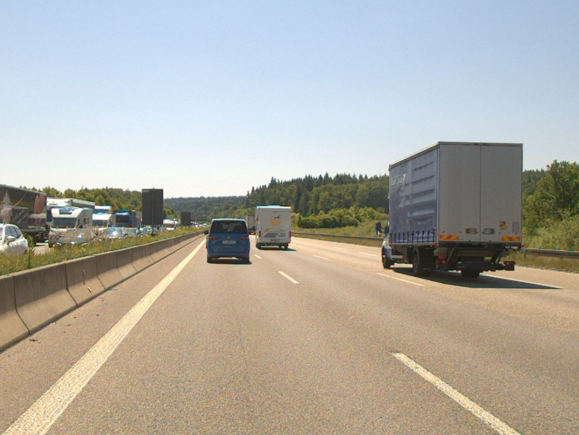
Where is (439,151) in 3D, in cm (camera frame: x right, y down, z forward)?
(447, -189, 2297)

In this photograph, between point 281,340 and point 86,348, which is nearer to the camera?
point 86,348

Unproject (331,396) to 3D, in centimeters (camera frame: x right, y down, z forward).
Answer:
(38, 157, 698)

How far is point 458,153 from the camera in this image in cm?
2189

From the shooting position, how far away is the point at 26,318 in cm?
1024

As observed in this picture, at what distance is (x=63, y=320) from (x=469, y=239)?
1321 centimetres

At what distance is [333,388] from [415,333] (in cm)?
431

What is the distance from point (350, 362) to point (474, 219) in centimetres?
1386

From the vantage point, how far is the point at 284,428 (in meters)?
5.85

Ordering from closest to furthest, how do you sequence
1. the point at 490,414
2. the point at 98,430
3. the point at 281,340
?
the point at 98,430 < the point at 490,414 < the point at 281,340

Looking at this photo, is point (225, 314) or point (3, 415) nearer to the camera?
point (3, 415)

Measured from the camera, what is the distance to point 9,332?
9273 millimetres

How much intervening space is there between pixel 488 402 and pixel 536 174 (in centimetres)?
1627

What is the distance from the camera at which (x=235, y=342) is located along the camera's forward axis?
33.0 ft

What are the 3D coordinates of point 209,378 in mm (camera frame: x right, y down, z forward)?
(-815, 1569, 7705)

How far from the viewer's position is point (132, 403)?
21.4 ft

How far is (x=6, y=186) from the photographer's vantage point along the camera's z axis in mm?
48441

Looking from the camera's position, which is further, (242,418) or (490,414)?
(490,414)

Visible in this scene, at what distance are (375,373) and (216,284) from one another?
12.6m

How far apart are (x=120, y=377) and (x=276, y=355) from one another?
225 cm

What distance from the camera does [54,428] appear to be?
5663mm

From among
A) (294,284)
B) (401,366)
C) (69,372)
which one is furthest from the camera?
(294,284)

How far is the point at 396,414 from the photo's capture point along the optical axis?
6464 mm
